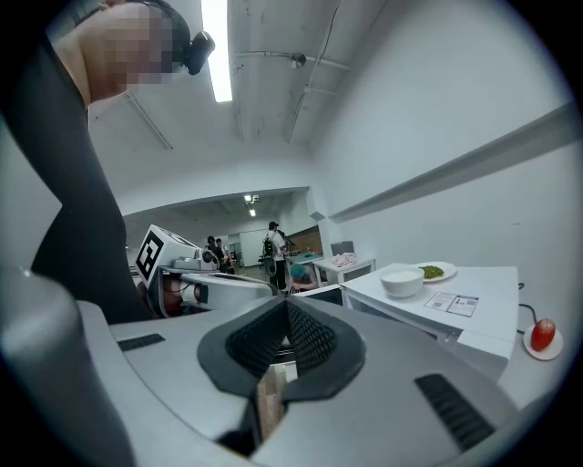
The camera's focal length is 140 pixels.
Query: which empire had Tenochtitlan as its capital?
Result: The Aztec Empire
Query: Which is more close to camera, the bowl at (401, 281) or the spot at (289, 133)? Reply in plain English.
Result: That would be the bowl at (401, 281).
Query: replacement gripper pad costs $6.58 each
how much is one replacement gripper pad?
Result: $6.58
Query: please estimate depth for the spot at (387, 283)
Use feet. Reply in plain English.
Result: 0.8 ft, roughly.
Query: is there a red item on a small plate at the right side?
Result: Yes, a red, tomato-like item is sitting on a small white plate.
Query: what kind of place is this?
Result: It's a white-walled indoor workspace with tables and strip lighting.
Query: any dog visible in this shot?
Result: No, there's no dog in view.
